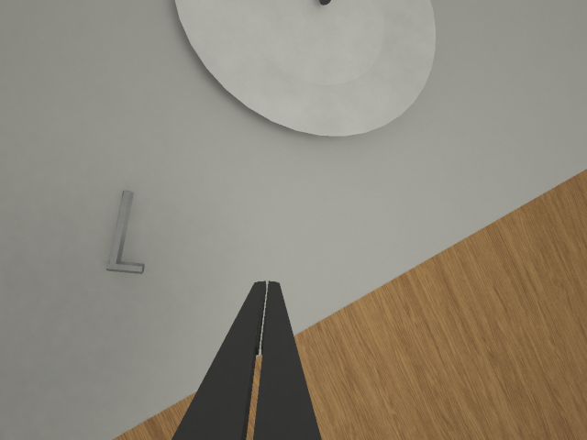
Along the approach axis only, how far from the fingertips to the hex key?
9.4 cm.
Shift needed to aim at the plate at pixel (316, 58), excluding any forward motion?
3.3 cm right, 7.6 cm up.
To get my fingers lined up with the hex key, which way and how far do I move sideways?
12.2 cm left.
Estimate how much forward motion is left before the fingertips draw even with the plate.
23.8 cm.
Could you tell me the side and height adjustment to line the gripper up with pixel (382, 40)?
10.5 cm right, 9.1 cm up.
